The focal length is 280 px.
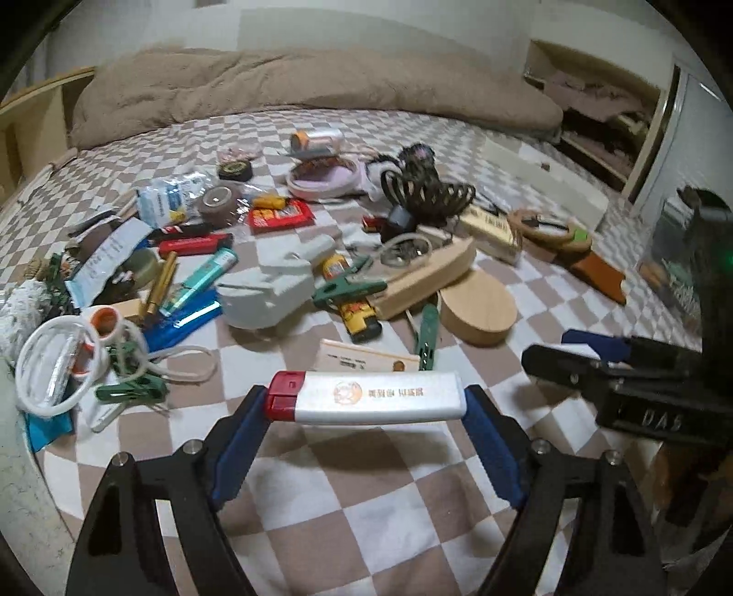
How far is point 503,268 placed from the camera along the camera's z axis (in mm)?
259

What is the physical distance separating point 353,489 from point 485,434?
0.074 meters

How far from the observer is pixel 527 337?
0.660ft

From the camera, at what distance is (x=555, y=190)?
447 mm

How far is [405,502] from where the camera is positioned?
11.7 centimetres

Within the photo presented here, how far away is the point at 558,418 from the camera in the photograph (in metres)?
0.155

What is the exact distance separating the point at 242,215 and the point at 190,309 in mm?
127

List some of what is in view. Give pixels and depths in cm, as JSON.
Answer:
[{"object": "brown-and-white checked bed sheet", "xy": [367, 514], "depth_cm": 11.1}, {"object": "green plastic clothes peg", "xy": [429, 337], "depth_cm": 16.7}, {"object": "red cap", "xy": [286, 396], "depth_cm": 10.7}]

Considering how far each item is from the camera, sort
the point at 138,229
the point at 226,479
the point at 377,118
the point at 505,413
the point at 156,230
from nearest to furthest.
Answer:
1. the point at 226,479
2. the point at 505,413
3. the point at 138,229
4. the point at 156,230
5. the point at 377,118

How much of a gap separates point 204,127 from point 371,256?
2.023 feet

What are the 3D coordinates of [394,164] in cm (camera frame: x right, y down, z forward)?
(3.7, -17.9, 30.1)

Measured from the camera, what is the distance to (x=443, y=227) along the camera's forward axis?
0.916ft

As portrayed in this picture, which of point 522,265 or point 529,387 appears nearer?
point 529,387

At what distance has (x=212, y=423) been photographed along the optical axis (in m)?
0.131

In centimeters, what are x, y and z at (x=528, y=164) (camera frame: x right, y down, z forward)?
(35.0, -31.9, 46.1)

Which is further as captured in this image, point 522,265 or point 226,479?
point 522,265

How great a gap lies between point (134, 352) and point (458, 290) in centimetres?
23.4

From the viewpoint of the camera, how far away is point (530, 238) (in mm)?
288
